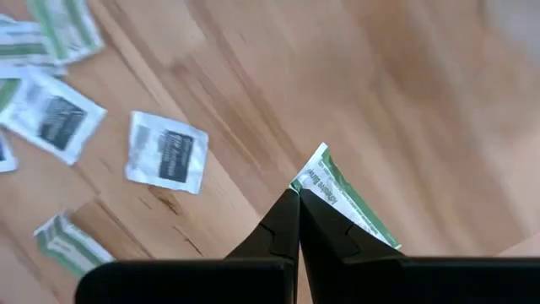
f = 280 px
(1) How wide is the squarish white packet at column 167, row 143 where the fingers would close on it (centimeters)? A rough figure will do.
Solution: Somewhere near 6 cm.
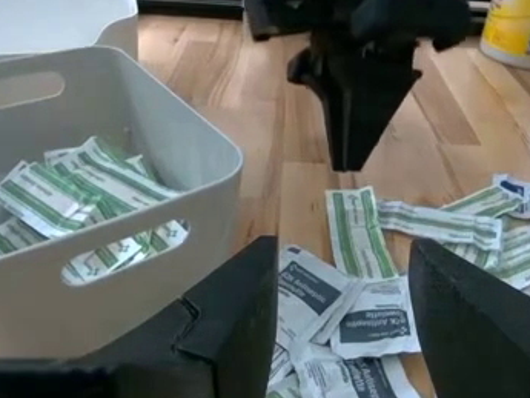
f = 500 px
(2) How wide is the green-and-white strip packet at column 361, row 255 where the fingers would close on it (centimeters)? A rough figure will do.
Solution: Somewhere near 3 cm.
